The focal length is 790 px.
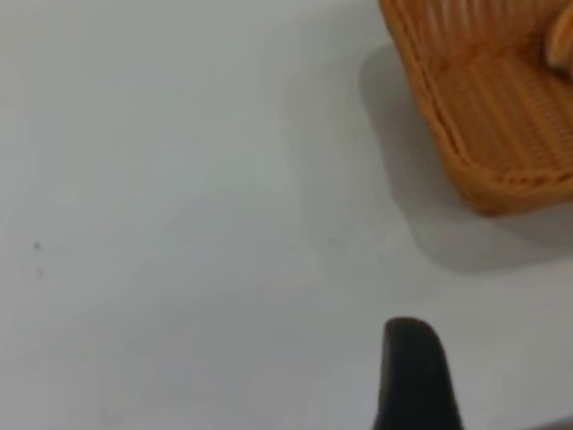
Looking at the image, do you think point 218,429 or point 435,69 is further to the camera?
point 435,69

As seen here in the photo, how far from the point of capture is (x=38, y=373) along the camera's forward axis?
18.78 inches

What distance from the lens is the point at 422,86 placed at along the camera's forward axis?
0.47m

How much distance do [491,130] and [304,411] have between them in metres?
0.23

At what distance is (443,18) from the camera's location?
1.842 feet

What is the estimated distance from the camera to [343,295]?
1.631 ft

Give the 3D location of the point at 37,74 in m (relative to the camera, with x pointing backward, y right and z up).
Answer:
(-0.601, -0.188, 0.106)

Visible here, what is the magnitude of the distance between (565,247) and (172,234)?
0.831 feet

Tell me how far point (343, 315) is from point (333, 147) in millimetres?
129

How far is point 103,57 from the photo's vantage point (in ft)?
2.00

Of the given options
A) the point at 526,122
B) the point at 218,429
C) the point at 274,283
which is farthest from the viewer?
the point at 526,122

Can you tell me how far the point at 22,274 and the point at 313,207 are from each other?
0.19 metres

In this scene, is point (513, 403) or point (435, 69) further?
point (435, 69)

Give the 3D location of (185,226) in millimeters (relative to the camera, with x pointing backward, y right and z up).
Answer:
(-527, -67, -8)

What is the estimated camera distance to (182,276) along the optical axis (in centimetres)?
50.8

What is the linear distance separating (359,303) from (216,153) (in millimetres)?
151

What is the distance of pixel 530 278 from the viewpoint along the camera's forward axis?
0.50m

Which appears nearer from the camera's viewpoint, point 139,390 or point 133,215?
point 139,390

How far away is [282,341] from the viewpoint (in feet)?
1.58

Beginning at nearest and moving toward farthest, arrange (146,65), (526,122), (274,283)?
(274,283)
(526,122)
(146,65)

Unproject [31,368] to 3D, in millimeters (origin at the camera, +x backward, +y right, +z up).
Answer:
(-479, -152, -91)

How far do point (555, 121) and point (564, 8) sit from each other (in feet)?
0.30

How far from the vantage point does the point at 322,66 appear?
0.60 meters
